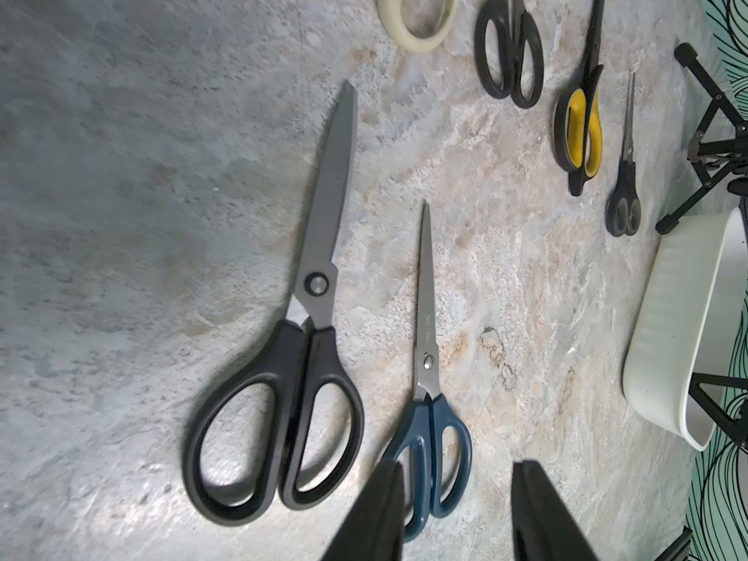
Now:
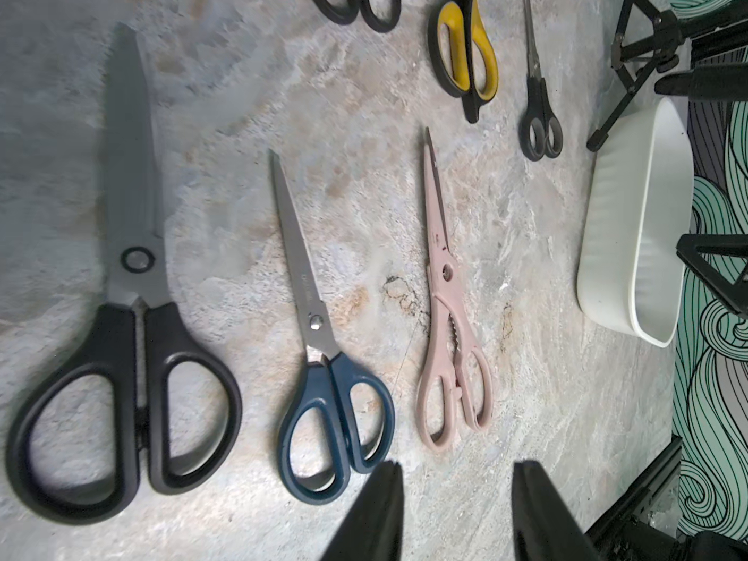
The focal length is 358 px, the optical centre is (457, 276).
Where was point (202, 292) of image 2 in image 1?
[349, 319]
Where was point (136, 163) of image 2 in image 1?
[333, 198]
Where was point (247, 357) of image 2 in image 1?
[368, 385]
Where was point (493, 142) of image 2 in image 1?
[585, 214]
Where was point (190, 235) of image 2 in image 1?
[352, 265]
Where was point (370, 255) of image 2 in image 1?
[476, 304]
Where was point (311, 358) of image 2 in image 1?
[417, 395]
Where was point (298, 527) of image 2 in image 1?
hidden
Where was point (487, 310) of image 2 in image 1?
[555, 371]
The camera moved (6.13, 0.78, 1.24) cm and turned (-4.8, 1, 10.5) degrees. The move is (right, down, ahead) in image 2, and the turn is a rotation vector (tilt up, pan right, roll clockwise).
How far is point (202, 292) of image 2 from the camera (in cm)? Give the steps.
In image 1: (349, 319)
Lens distortion: small
Without the rotation = (349, 319) rotated by (4.8, -1, -10.5) degrees = (350, 309)
Parallax in x = 350 − 202 = 148 px
Pixels from centre = 350 − 457 = -107 px
Depth = (focal length × move right − pixels from centre × move ahead) / parallax = (358 × 6.13 − (-107) × 1.24) / 148 = (2194.54 − (-132.68)) / 148 = 2327.22 / 148 = 15.7 cm
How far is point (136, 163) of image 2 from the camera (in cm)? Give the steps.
In image 1: (333, 198)
Lens distortion: small
Without the rotation = (333, 198) rotated by (4.8, -1, -10.5) degrees = (308, 191)
Parallax in x = 308 − 136 = 172 px
Pixels from centre = 308 − 457 = -149 px
Depth = (focal length × move right − pixels from centre × move ahead) / parallax = (358 × 6.13 − (-149) × 1.24) / 172 = (2194.54 − (-184.76)) / 172 = 2379.3 / 172 = 13.8 cm
